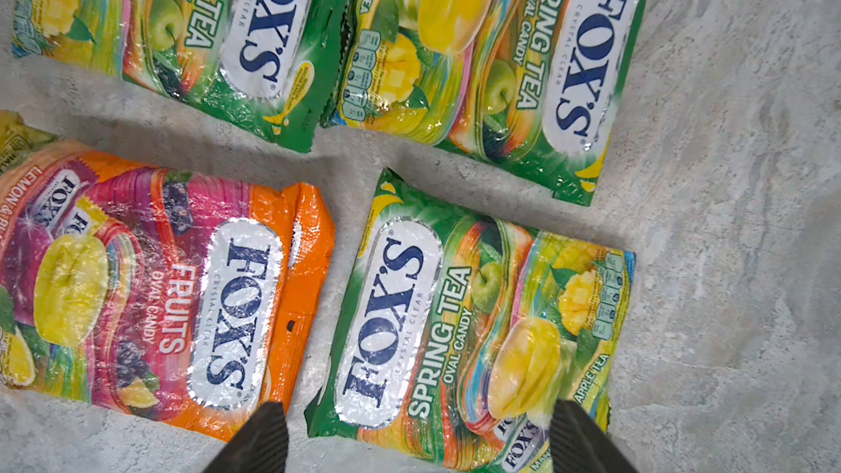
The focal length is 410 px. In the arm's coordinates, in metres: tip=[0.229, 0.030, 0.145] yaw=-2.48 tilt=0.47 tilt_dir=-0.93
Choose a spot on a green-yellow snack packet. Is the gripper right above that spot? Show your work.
Green-yellow snack packet: at (483, 306)
Where the gripper would land: (408, 301)
Error right in the picture ≈ 0.038 m
Error up in the picture ≈ -0.004 m
Picture right, in the arm's axes = (cos(yaw), sin(yaw)) = (cos(-2.48), sin(-2.48)) = (-0.789, -0.614)
Picture up, in the arm's axes = (-sin(yaw), cos(yaw)) = (0.614, -0.789)
Move = error right * picture right + error up * picture up = 0.038 * (-0.789, -0.614) + (-0.004) * (0.614, -0.789) = (-0.032, -0.020) m
Goal = tip + move = (0.229, 0.030) + (-0.032, -0.020) = (0.197, 0.010) m
Distance to move = sqrt((-0.032)^2 + (-0.020)^2) = 0.038 m
Lined up (within 0.02 m)? 0.038 >= 0.02, so no
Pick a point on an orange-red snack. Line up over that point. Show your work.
Orange-red snack: at (148, 275)
Where the gripper would land: (408, 301)
Error right in the picture ≈ -0.123 m
Error up in the picture ≈ 0.013 m
Picture right, in the arm's axes = (cos(yaw), sin(yaw)) = (cos(-2.48), sin(-2.48)) = (-0.789, -0.614)
Picture up, in the arm's axes = (-sin(yaw), cos(yaw)) = (0.614, -0.789)
Move = error right * picture right + error up * picture up = -0.123 * (-0.789, -0.614) + 0.013 * (0.614, -0.789) = (0.105, 0.065) m
Goal = tip + move = (0.229, 0.030) + (0.105, 0.065) = (0.334, 0.095) m
Distance to move = sqrt(0.105^2 + 0.065^2) = 0.123 m
Lined up before moving (within 0.02 m)? 0.123 >= 0.02, so no
